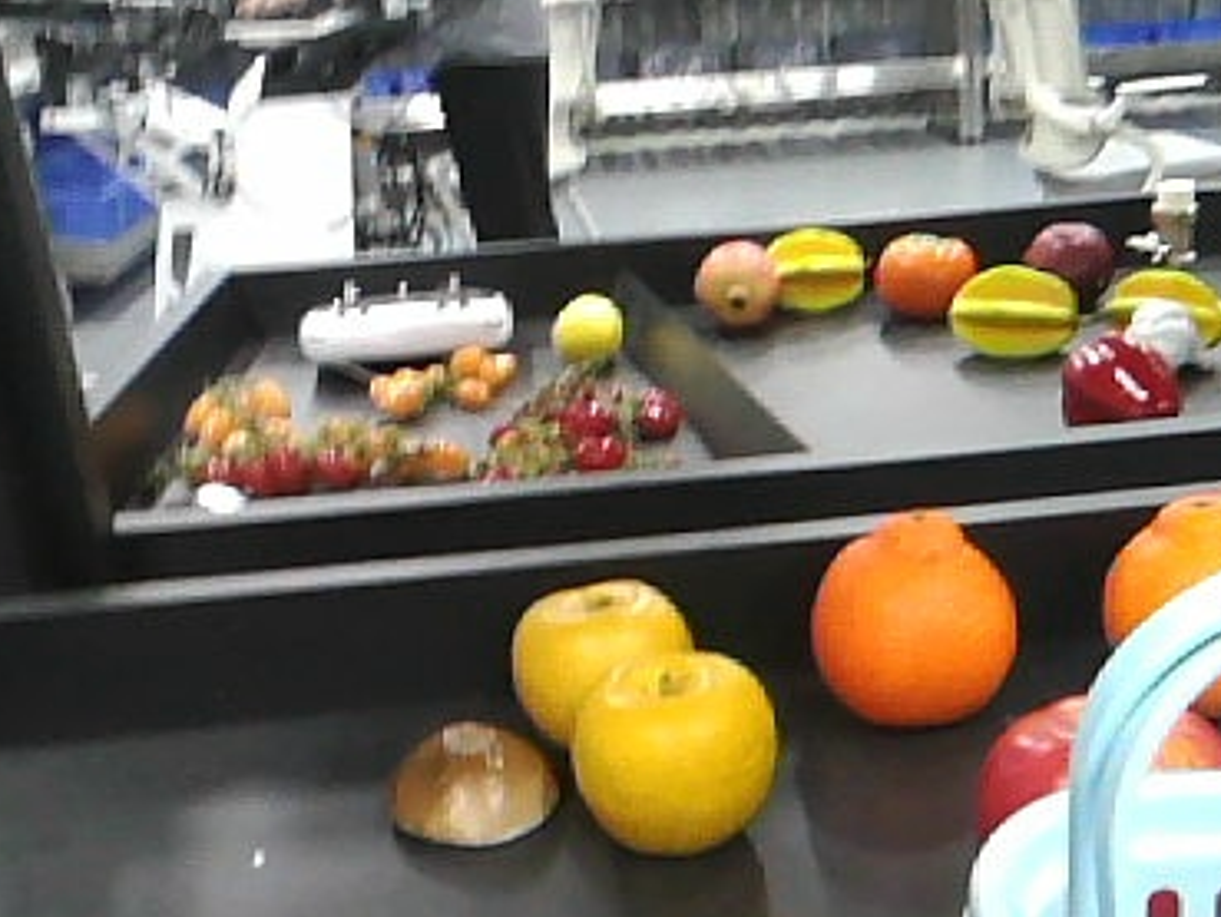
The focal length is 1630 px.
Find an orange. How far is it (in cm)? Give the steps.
Position in the image: (918, 610)
Opposite edges: (841, 548), (984, 704)
Apparent size = sqrt((984 - 841)**2 + (704 - 548)**2) = 212 px
Real size ~ 9.7 cm
Depth = focal length * real size / apparent size = 1630 * 9.7 / 212 = 74.6 cm
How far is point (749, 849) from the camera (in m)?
0.673
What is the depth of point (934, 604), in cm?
72.3
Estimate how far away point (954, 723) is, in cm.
76.5
